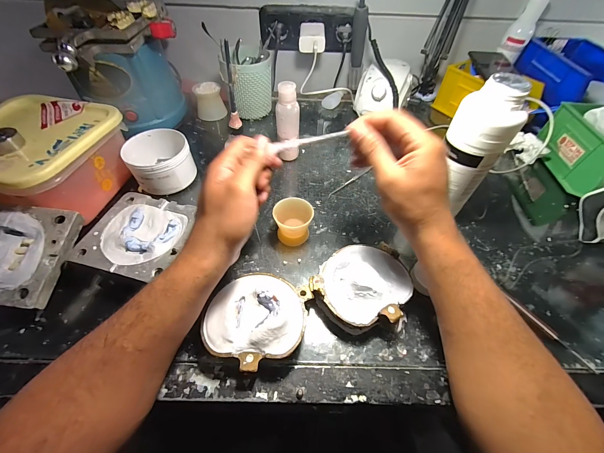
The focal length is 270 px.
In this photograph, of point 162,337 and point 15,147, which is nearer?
point 162,337

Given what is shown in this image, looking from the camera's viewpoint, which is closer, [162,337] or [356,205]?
[162,337]

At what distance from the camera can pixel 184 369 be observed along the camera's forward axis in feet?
0.894

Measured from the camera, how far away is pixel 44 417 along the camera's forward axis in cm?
18.9

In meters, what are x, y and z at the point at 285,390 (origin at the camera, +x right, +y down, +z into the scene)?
(-0.016, 0.162, 0.263)

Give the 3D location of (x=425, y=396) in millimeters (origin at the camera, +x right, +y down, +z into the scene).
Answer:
(123, 169, 264)

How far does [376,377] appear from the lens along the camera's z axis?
0.273 m

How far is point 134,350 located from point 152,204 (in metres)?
0.200

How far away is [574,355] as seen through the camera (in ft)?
0.947

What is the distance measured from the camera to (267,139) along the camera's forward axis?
0.881 feet

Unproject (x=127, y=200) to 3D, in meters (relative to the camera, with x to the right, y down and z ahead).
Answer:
(-0.233, -0.035, 0.356)

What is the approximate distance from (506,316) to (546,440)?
8.6 centimetres

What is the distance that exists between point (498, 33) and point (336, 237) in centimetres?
60.5

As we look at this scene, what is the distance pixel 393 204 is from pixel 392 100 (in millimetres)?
380

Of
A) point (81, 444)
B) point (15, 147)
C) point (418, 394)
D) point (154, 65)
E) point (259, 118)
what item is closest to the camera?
point (81, 444)

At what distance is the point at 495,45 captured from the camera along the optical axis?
1.915ft

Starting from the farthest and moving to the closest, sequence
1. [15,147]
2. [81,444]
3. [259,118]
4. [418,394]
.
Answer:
[259,118], [15,147], [418,394], [81,444]

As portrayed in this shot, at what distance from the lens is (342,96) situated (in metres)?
0.616

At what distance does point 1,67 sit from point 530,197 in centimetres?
136.2

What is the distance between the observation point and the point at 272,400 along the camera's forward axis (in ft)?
0.847

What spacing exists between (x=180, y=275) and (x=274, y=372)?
139mm

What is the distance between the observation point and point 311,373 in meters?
0.275

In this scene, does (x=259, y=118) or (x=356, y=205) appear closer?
(x=356, y=205)
